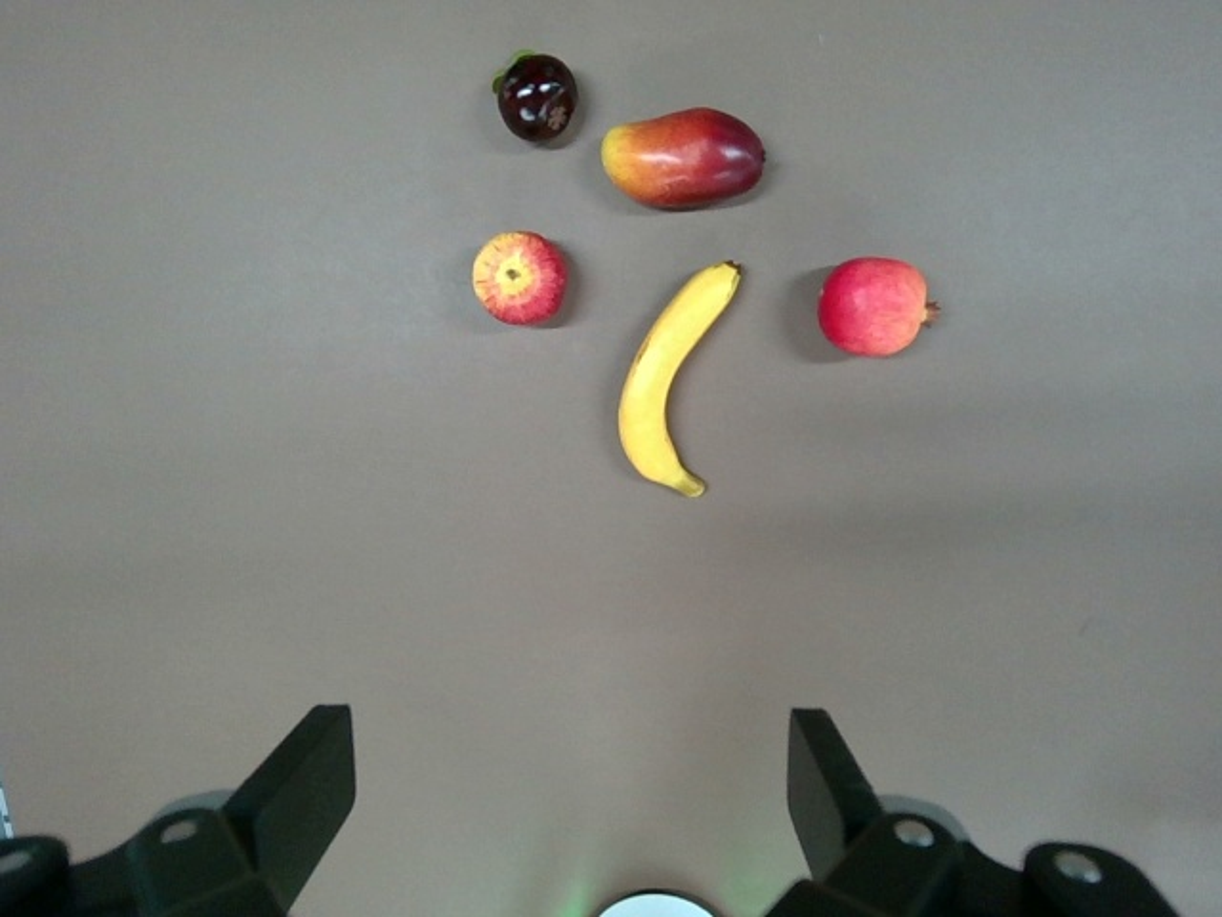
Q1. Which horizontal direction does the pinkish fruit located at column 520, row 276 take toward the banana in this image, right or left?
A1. Right

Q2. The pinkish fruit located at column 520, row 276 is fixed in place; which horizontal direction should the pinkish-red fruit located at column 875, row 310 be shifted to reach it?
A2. Left

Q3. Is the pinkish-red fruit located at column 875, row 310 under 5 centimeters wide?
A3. No

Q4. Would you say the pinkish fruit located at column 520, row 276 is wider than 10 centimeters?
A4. No

